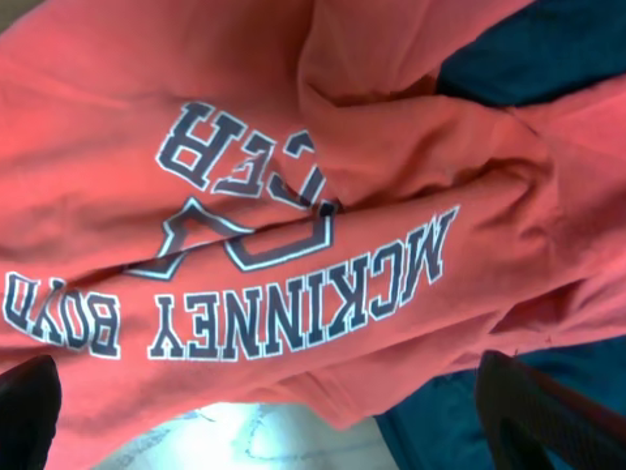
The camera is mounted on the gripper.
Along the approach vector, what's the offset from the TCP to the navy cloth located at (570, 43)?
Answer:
7.8 inches.
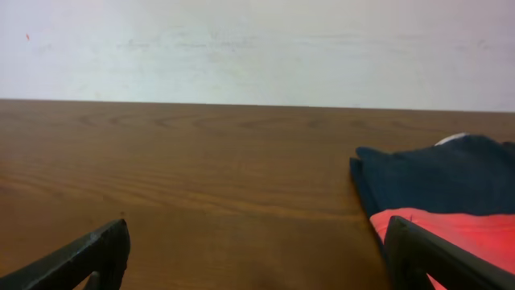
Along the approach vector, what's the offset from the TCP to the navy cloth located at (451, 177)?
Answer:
7.8 inches.
